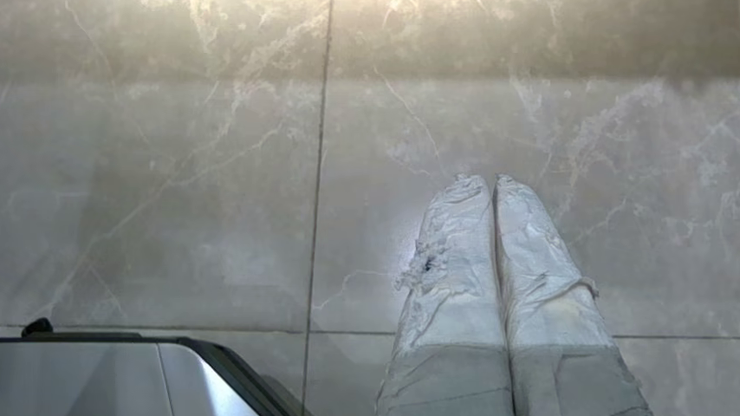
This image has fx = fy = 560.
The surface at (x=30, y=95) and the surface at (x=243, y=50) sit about 11 inches from each other.
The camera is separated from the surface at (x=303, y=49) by 29 inches.
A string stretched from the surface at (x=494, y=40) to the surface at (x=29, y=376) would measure 23 inches.
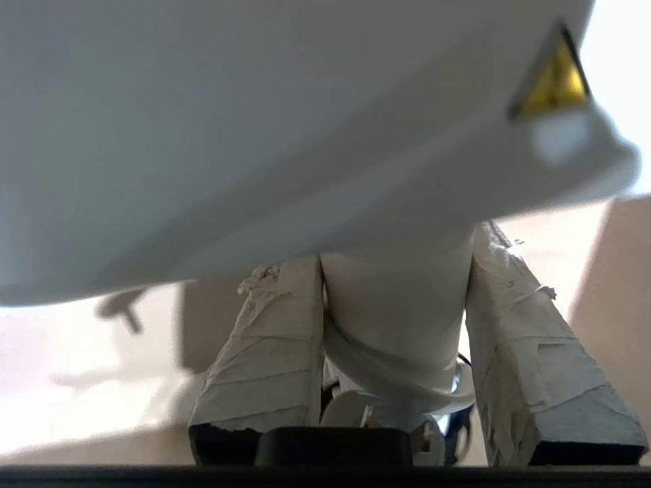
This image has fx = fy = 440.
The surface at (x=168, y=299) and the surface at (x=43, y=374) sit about 3 inches from each other.
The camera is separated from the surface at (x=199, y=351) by 9 inches.
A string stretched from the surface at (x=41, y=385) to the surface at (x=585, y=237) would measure 11 inches.
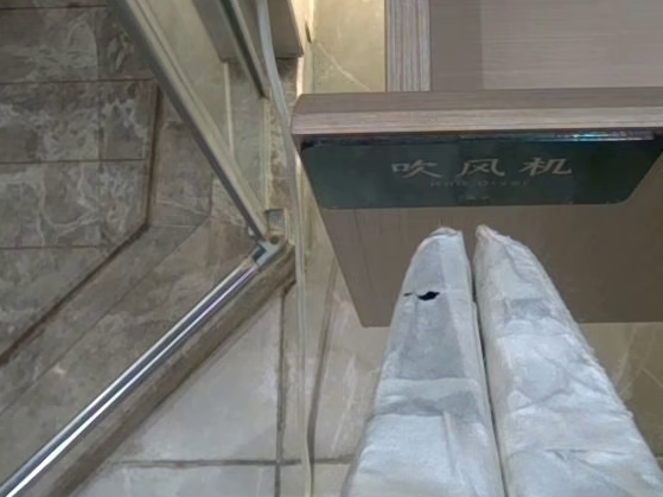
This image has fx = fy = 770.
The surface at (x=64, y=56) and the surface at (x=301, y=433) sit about 15 inches from each other.
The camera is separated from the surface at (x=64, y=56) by 27 inches.
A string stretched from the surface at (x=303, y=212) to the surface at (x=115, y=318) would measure 6 inches.
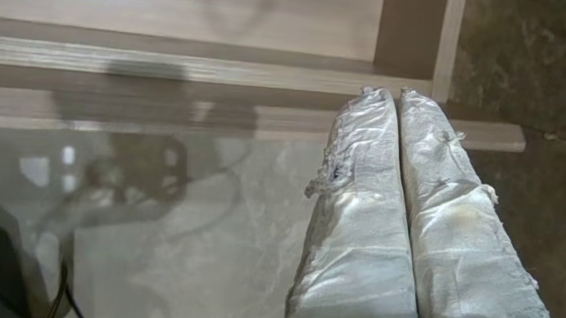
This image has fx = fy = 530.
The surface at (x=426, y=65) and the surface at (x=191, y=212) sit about 18 inches from each other.
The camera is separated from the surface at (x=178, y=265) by 32 inches.
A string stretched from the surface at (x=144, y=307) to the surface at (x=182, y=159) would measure 9 inches.
